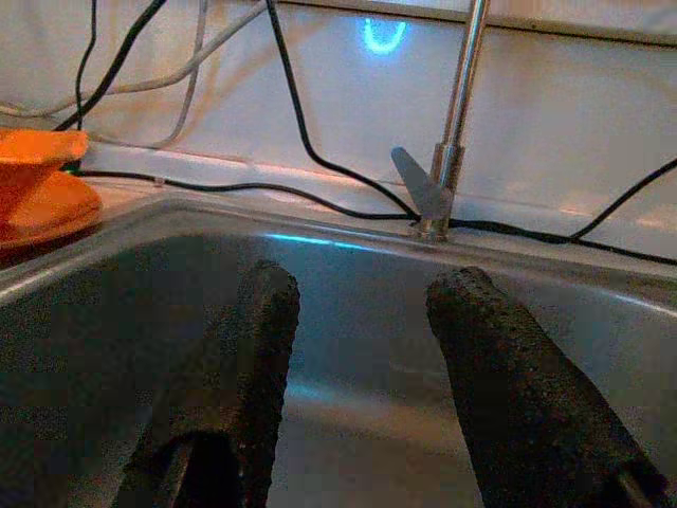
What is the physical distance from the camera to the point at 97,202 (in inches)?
13.47

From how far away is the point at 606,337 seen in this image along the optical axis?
1.120 ft

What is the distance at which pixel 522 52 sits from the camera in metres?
0.390

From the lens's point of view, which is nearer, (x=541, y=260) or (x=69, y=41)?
(x=541, y=260)

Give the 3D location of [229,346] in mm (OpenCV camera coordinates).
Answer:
(-18, 16, 69)

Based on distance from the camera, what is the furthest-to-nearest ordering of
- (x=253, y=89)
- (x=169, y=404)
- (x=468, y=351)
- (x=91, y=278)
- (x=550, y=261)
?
(x=253, y=89)
(x=550, y=261)
(x=91, y=278)
(x=468, y=351)
(x=169, y=404)

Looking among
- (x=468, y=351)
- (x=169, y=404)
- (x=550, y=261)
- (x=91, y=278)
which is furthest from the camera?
(x=550, y=261)

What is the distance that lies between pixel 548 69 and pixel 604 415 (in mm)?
414

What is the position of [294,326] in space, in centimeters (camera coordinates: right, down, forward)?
(-1.0, 1.7, 9.4)

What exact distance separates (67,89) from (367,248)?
36.7 cm

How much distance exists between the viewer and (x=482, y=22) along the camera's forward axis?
34.2cm

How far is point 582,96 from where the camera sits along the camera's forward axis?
0.396m

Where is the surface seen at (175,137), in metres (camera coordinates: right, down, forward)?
(-0.178, -0.123, 0.461)

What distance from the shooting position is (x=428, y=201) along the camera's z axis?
366 millimetres

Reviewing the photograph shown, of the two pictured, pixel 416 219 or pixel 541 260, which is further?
pixel 416 219

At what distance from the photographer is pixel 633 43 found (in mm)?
378

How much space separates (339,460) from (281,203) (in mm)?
252

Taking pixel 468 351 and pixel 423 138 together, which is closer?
pixel 468 351

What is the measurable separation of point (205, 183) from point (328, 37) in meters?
0.197

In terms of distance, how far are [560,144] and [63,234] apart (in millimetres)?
426

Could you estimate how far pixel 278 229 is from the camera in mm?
384

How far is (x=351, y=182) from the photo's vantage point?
17.33 inches

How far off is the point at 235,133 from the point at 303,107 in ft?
0.263
